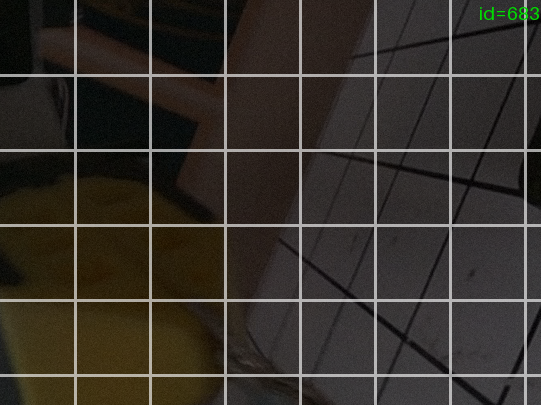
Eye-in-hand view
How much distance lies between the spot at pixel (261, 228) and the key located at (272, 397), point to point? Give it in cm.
62.9

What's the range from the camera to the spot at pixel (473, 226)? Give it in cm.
35.5

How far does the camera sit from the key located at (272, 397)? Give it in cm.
9.8

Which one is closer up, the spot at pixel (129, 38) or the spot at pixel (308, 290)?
spot at pixel (308, 290)

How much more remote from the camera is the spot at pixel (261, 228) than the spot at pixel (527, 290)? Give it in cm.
43.2

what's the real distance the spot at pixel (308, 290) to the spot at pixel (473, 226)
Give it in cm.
21.6

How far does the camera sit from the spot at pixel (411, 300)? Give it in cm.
38.7

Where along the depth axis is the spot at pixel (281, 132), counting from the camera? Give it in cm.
71.8

